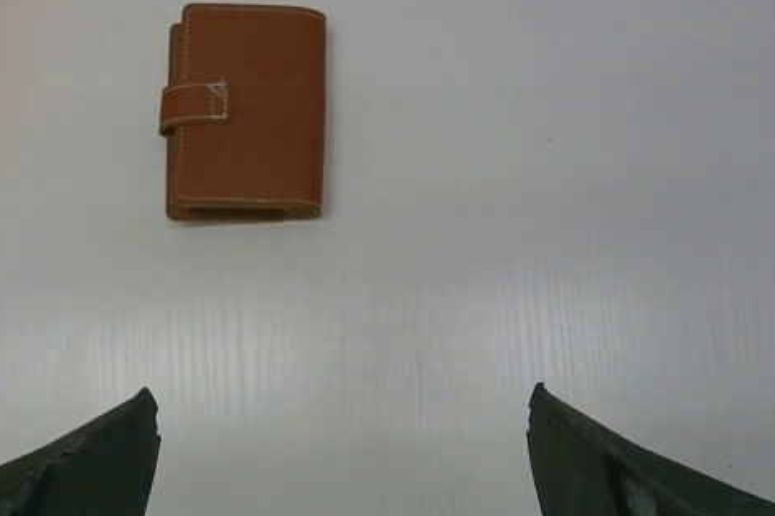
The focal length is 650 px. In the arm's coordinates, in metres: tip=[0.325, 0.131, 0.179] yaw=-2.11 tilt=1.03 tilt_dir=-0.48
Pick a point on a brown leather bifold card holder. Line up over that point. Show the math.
Brown leather bifold card holder: at (243, 99)
Spot straight below the gripper: (388, 421)
Offset right in the image ≈ -0.067 m
Offset up in the image ≈ 0.155 m
Image right, in the arm's axes = (cos(yaw), sin(yaw)) = (cos(-2.11), sin(-2.11)) = (-0.513, -0.858)
Image up, in the arm's axes = (-sin(yaw), cos(yaw)) = (0.858, -0.513)
Move = offset right × image right + offset up × image up = -0.067 × (-0.513, -0.858) + 0.155 × (0.858, -0.513) = (0.167, -0.022) m
New position = tip + move = (0.325, 0.131) + (0.167, -0.022) = (0.492, 0.109) m
Distance to move = √(0.167² + (-0.022)²) = 0.168 m
Lined up before the move (within 0.02 m)? 0.168 ≥ 0.02, so no
